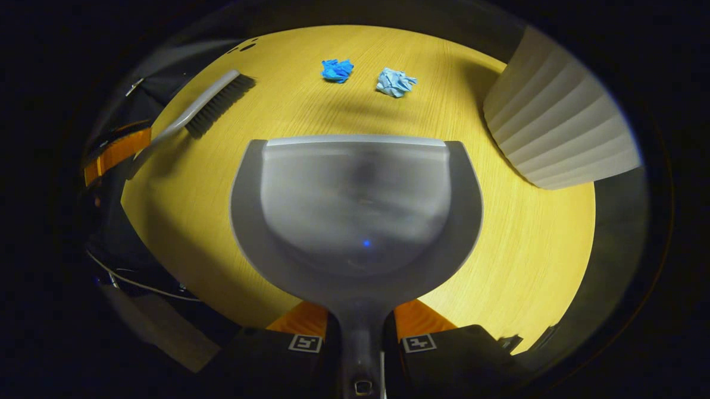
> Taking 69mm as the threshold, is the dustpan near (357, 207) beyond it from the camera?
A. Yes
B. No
A
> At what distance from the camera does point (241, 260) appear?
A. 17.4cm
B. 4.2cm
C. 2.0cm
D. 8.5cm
A
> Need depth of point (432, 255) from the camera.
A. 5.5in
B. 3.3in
A
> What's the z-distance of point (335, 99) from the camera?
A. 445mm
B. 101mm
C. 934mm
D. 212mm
D
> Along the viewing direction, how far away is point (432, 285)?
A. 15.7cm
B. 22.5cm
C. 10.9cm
C
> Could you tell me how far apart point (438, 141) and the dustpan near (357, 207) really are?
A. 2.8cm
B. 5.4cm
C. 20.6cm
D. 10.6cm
D
